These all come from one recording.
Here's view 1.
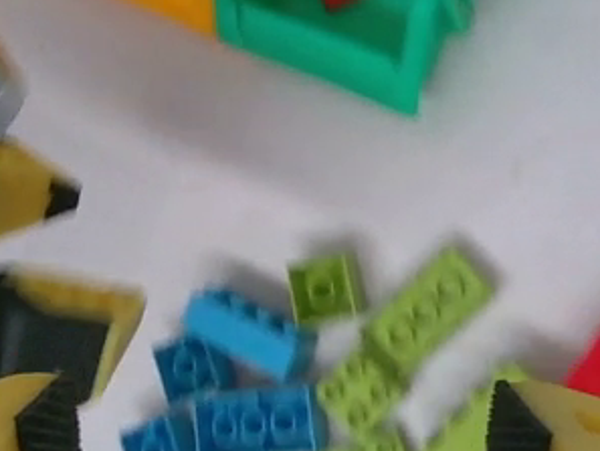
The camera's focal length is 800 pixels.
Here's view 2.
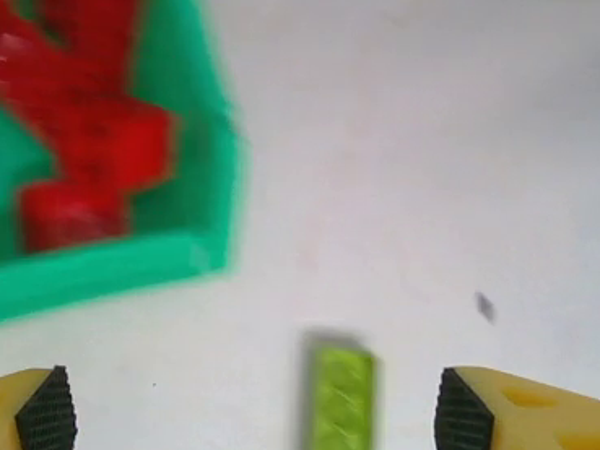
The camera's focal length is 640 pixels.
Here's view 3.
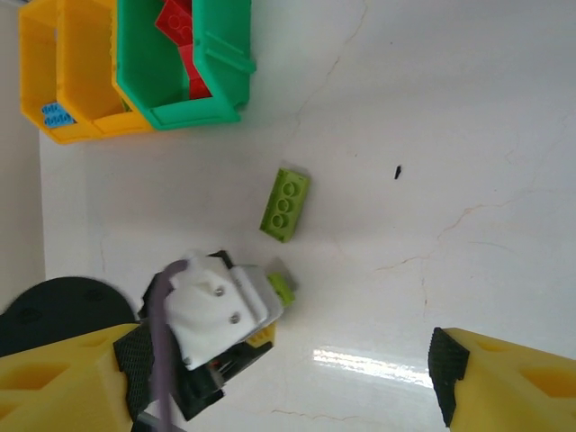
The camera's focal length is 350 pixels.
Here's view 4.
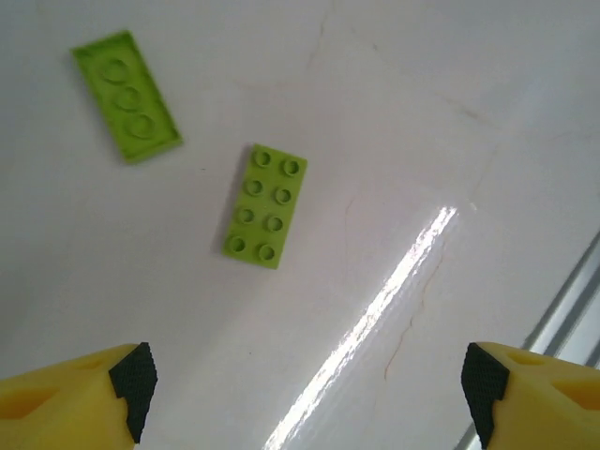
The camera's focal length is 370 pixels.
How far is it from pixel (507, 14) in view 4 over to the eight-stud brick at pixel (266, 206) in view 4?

208 millimetres

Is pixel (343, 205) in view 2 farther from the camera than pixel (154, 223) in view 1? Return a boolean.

false

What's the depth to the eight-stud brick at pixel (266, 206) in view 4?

200 millimetres

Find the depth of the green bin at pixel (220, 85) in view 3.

312 millimetres

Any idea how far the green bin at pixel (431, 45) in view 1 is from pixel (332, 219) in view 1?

110 millimetres

